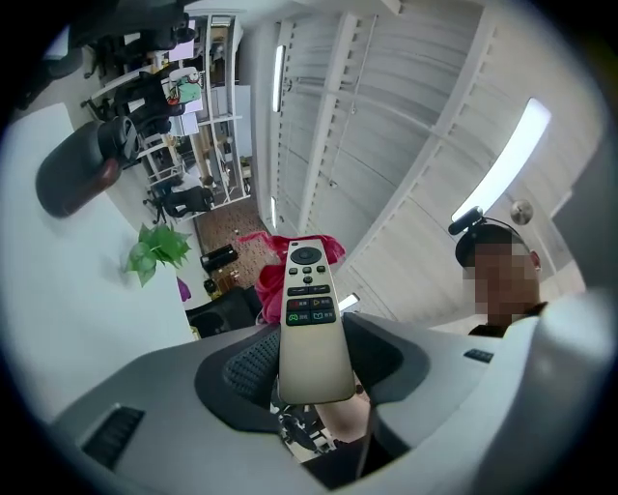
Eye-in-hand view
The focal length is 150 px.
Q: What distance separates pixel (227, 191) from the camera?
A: 314.0 centimetres or so.
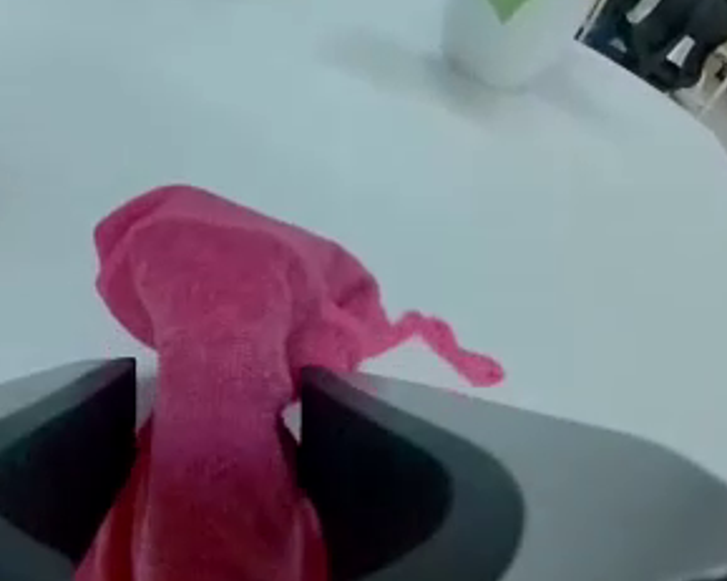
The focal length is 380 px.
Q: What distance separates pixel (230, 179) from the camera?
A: 15.3 centimetres or so.
